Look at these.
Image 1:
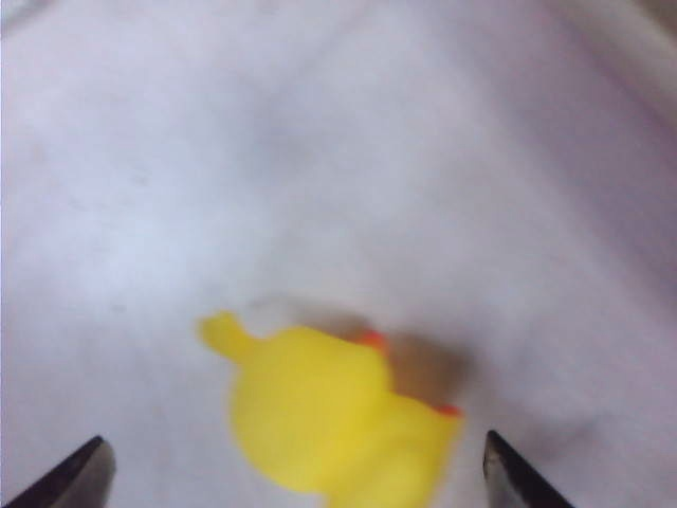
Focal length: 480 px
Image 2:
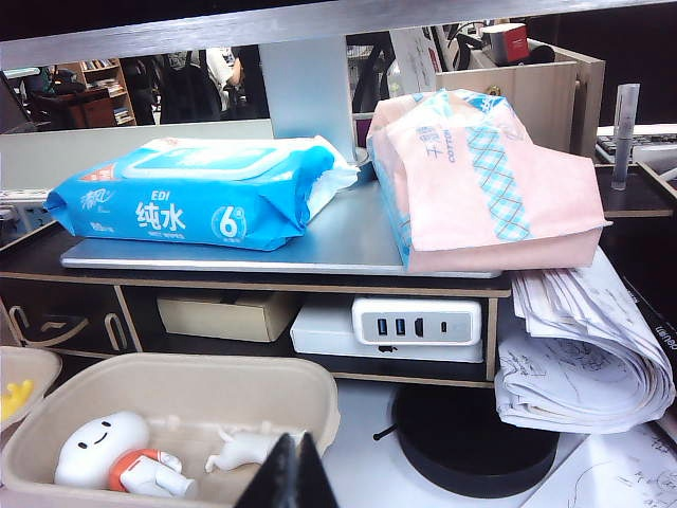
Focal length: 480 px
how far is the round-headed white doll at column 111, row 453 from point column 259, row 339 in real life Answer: Roughly 11.7 cm
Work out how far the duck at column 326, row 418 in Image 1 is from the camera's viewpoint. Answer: Roughly 9.8 cm
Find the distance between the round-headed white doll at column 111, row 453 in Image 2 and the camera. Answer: Roughly 28.8 cm
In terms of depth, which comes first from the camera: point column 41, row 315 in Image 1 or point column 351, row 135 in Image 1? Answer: Point column 351, row 135 in Image 1
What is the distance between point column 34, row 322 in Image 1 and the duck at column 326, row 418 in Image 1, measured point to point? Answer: Roughly 11.7 cm
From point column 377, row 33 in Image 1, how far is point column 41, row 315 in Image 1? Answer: Roughly 13.9 cm
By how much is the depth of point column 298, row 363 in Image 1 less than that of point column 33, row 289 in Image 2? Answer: 24.4 cm
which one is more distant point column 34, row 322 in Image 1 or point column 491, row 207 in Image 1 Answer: Point column 34, row 322 in Image 1
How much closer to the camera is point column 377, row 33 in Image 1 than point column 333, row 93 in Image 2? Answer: 25.7 cm
